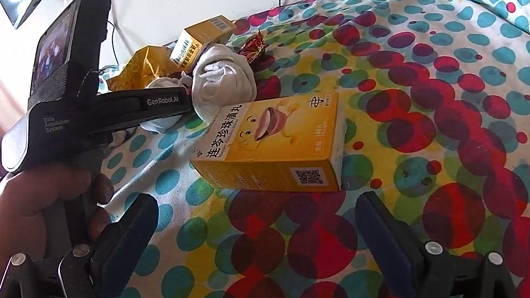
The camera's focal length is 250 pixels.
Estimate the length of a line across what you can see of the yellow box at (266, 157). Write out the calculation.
Actual size ≈ 5.6 cm
Edge pixels: (266, 190), (268, 99)
Apparent size = √((268 - 266)² + (190 - 99)²) = 91 px
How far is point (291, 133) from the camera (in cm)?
13.4
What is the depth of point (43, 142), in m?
0.085
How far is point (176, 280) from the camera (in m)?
0.125
